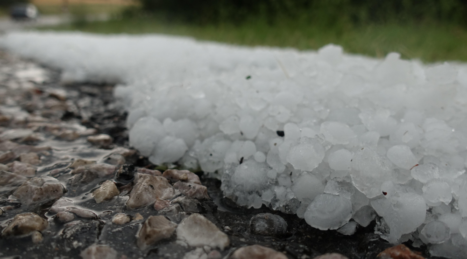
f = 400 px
object length the wet stone near [201, 233]: 0.5 inches.
the round ice ball near [328, 212] measured width: 0.5 inches.
the melting ice chunk near [401, 213] width: 0.4 inches.
direct distance the wet stone near [201, 233]–the round ice ball near [328, 212]: 1.3 inches.
